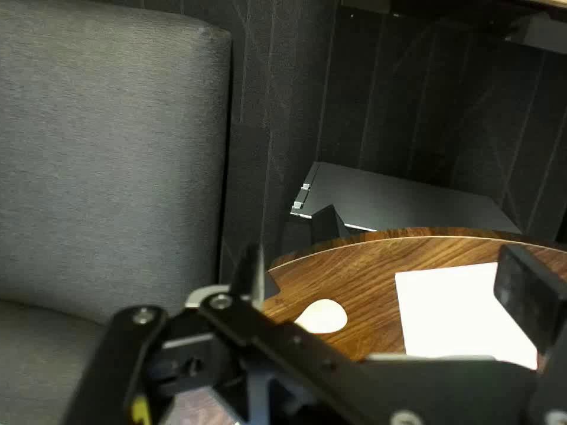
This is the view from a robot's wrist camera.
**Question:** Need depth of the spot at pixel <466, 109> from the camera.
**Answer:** roughly 1.42 m

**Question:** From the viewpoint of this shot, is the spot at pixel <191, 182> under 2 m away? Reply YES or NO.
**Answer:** YES

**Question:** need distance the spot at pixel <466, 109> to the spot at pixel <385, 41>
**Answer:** roughly 0.35 m

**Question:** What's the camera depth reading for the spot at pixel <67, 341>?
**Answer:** roughly 1.27 m

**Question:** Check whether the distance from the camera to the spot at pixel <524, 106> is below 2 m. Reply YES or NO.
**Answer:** YES

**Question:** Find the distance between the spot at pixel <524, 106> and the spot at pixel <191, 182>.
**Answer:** roughly 1.08 m

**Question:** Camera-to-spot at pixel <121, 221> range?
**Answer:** roughly 1.20 m

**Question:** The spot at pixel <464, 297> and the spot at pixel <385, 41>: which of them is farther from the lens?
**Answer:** the spot at pixel <385, 41>

